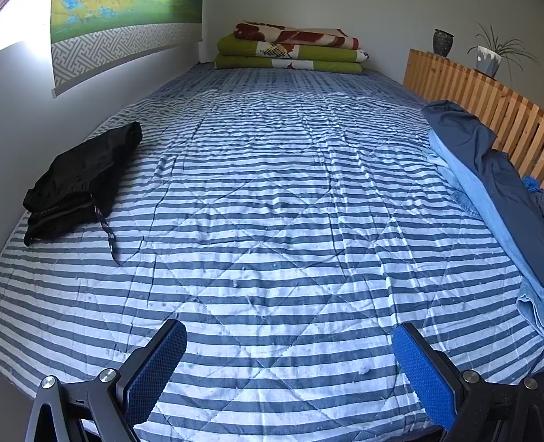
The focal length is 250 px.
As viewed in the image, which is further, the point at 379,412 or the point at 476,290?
the point at 476,290

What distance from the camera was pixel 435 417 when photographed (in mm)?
51

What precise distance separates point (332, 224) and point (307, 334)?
0.16 metres

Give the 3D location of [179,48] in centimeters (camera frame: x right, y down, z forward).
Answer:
(-58.1, -106.5, 118.4)

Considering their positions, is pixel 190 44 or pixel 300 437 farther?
pixel 190 44

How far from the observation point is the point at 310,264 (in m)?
0.28

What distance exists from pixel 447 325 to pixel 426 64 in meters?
1.46

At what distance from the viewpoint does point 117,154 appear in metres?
0.41

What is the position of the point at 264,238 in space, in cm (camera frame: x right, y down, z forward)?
(-0.9, 2.1, 31.2)

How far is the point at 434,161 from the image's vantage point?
0.45m

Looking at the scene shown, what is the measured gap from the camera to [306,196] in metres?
0.37

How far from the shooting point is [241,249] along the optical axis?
0.30 m

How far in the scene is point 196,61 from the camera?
1606mm

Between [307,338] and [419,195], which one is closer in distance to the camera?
[307,338]

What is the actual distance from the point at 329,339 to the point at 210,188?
0.28m

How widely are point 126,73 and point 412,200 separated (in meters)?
1.06

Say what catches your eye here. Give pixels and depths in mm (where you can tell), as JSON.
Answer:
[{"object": "slatted rail", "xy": [491, 106]}, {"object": "striped quilt", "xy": [272, 224], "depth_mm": 331}]

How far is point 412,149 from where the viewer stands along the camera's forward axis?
1.660 ft
